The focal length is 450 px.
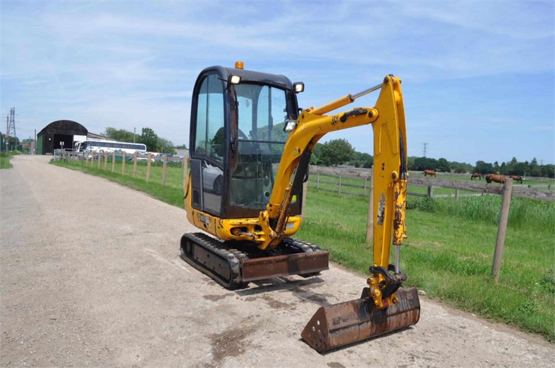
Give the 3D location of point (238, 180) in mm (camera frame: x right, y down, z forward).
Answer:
(-521, -45, 6113)

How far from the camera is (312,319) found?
4.32m

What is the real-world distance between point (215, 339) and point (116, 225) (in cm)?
620

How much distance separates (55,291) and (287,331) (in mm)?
2971

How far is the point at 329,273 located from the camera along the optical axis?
6.84 metres

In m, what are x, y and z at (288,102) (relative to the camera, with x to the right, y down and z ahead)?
(0.16, -1.17, 6.48)

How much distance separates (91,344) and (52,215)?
7.27 metres

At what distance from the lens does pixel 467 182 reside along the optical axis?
345 inches

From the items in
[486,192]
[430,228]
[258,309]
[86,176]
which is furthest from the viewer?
[86,176]

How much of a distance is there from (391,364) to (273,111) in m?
3.66

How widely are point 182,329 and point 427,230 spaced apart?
9.00 metres

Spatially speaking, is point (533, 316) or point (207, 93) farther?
point (207, 93)

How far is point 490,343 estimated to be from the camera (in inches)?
181

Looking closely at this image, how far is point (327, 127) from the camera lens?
5000mm

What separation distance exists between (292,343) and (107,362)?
5.46 feet

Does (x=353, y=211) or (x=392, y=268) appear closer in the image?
(x=392, y=268)

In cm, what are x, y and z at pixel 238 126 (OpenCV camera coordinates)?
(-52, -76, 598)

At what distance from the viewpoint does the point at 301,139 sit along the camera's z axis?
5445mm

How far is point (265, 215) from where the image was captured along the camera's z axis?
5902 millimetres

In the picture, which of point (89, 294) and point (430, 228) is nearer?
point (89, 294)

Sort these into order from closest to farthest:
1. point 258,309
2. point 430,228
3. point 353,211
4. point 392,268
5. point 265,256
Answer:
point 392,268 → point 258,309 → point 265,256 → point 430,228 → point 353,211

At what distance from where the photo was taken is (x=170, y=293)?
569 centimetres

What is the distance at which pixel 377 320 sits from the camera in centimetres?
449
